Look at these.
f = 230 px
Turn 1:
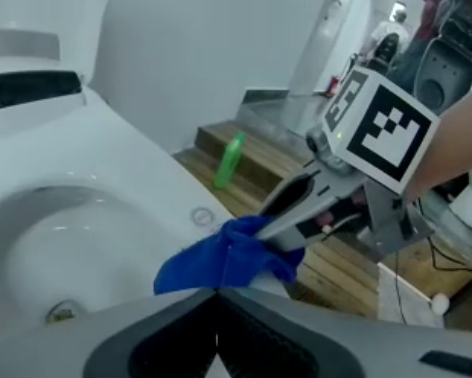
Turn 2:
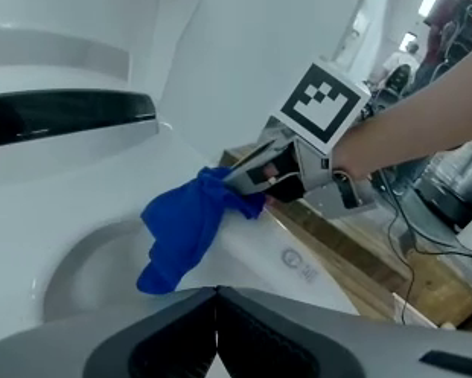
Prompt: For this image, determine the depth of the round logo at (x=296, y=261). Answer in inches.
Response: 11.0 in

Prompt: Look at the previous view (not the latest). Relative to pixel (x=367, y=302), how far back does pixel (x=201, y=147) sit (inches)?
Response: 16.0 in

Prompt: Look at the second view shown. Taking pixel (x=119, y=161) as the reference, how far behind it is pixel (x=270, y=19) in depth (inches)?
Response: 19.9 in

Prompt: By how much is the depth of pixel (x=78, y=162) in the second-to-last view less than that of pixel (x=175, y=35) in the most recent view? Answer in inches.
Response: 2.3 in

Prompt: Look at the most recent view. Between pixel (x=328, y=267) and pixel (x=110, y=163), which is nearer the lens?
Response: pixel (x=110, y=163)

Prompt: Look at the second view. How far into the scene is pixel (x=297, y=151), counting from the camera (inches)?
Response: 8.0 in

